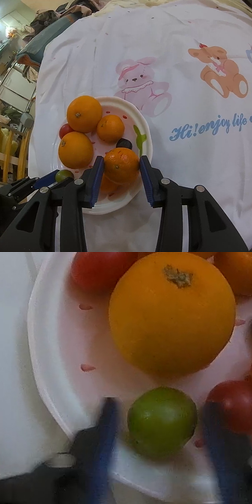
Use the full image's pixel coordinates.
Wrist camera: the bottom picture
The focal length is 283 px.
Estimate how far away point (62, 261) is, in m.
0.145
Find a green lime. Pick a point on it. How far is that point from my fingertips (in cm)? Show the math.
Where the fingertips would meet: pixel (159, 410), depth ≈ 13.1 cm
Green lime: pixel (162, 422), depth ≈ 10.6 cm
Forward = object depth - fingertip depth = 10.6 - 13.1 = -2.5 cm
Right of the fingertips ≈ 0.1 cm
Down from the fingertips ≈ -0.2 cm
Total distance = √(forward² + right² + down²) = √((-2.5)² + 0.1² + (-0.2)²) = 2.5 cm
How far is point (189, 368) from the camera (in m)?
0.129
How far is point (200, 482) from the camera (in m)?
0.117
